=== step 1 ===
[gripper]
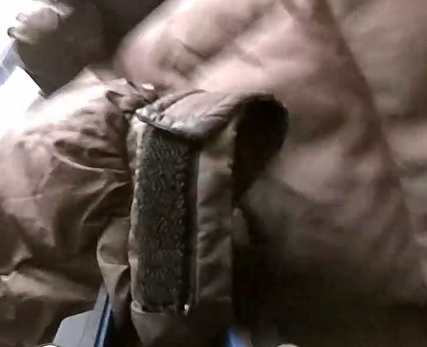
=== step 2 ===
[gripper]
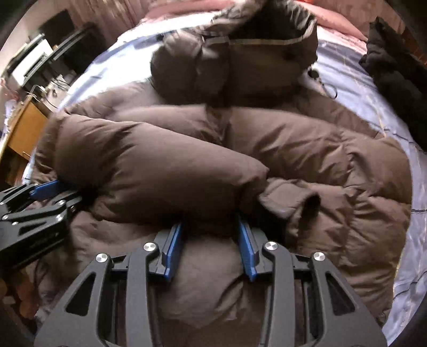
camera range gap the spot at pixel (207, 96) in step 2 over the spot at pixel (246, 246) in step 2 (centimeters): 11.9
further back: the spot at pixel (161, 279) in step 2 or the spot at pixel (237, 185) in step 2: spot at pixel (237, 185) in step 2
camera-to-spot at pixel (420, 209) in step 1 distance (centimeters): 13.5
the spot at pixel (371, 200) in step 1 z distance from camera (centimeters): 14.2
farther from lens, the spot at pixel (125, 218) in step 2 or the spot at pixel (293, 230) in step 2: spot at pixel (125, 218) in step 2
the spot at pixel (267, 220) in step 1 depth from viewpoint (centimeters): 16.4
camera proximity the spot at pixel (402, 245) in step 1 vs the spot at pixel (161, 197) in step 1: spot at pixel (161, 197) in step 1
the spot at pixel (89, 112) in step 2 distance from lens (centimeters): 15.0
